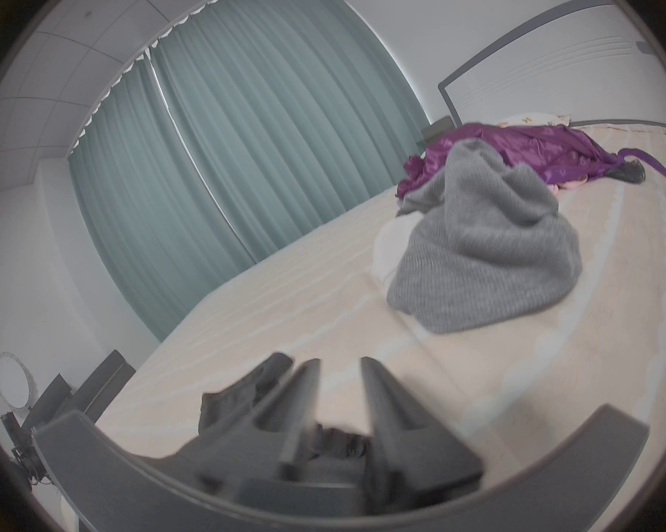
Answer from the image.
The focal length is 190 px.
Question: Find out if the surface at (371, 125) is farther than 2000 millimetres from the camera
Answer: no

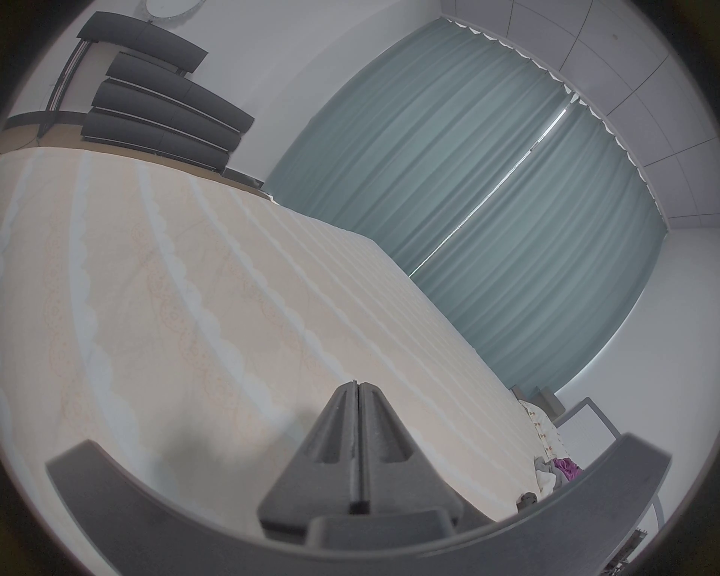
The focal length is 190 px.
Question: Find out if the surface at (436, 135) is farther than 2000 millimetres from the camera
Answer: no

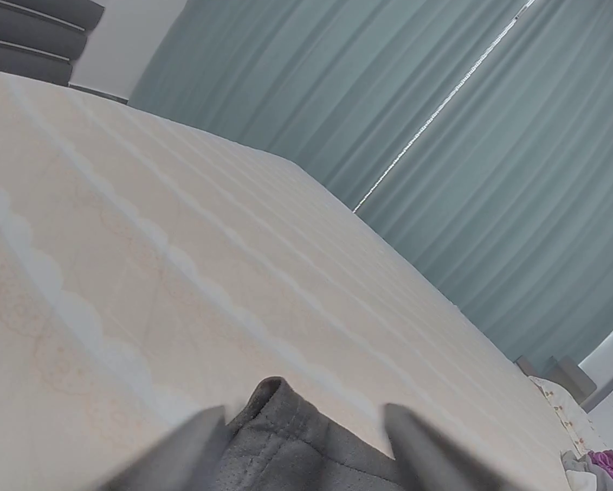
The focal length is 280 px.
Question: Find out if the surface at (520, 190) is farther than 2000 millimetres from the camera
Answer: no

